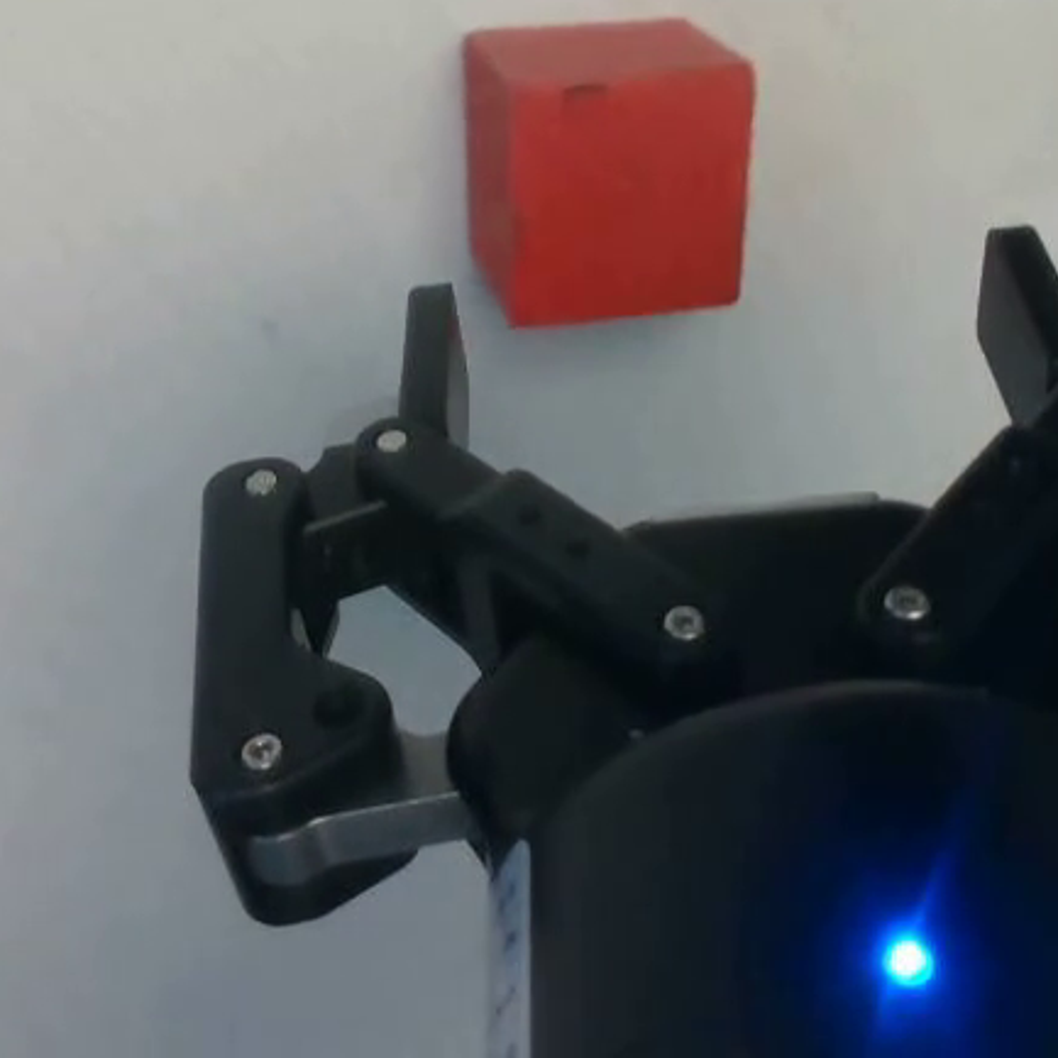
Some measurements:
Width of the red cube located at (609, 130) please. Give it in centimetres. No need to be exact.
6 centimetres.
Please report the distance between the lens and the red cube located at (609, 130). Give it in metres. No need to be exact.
0.29 metres.
